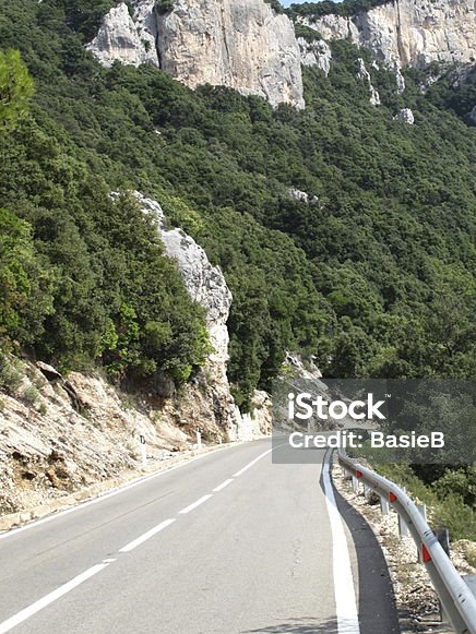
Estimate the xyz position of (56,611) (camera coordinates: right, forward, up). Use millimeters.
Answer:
(-1501, 7150, -2441)

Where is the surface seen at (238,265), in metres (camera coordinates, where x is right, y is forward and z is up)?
(0.07, 64.68, 4.16)

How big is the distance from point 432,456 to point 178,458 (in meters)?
9.36

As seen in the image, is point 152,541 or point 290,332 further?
point 290,332

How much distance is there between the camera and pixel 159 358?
1504 inches

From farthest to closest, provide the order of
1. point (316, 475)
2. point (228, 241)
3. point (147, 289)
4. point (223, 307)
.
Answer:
point (228, 241)
point (223, 307)
point (147, 289)
point (316, 475)

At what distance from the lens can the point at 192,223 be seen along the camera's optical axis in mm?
61122

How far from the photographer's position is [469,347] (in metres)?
37.7

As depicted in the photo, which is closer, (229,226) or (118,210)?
(118,210)

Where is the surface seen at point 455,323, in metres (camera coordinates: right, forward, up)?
(10.44, 38.05, -0.32)

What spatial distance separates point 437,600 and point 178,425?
33.8m

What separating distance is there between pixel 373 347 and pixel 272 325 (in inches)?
624

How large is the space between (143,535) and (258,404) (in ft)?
171

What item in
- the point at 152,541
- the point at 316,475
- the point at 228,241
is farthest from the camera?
the point at 228,241

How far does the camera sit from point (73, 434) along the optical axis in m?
22.5

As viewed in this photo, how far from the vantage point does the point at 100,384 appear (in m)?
30.5

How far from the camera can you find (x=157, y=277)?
130 feet

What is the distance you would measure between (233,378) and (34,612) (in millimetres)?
49444

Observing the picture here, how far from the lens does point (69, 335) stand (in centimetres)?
2600

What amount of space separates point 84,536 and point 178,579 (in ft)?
12.5

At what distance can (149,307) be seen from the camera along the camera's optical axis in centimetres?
3782

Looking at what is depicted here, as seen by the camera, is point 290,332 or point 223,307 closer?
point 223,307

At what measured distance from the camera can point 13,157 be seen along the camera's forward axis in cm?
2956
